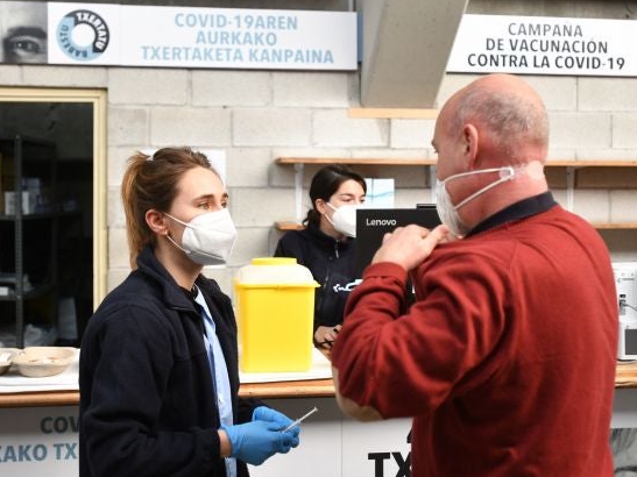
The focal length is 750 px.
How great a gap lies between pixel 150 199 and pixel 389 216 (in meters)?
1.02

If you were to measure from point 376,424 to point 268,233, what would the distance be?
1788 millimetres

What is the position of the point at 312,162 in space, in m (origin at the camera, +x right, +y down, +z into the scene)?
(-0.03, -0.39, 3.81)

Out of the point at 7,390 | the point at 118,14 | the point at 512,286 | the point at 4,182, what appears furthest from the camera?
the point at 4,182

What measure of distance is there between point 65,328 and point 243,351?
3.05 metres

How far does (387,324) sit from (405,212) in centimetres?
143

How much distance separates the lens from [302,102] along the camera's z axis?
387 centimetres

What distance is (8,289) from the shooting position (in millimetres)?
4311

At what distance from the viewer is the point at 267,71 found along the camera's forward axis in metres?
3.84

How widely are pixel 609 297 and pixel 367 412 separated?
0.39 metres

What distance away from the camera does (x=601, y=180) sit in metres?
4.17

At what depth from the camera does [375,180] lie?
3.90m

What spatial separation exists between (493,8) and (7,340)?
3511 mm

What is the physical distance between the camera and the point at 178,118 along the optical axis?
3.80 meters

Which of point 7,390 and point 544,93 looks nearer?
point 7,390

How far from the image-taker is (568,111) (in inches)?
161

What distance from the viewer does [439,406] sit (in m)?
1.09

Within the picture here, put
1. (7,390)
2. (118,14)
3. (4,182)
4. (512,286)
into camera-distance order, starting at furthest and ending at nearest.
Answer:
(4,182)
(118,14)
(7,390)
(512,286)

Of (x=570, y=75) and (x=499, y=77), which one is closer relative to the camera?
(x=499, y=77)

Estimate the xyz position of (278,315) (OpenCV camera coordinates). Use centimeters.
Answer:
(-11, 22, 215)

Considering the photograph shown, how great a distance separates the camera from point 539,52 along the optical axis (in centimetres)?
397

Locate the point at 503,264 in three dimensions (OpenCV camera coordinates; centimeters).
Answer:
(24, 3, 99)

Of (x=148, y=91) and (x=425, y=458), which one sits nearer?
(x=425, y=458)
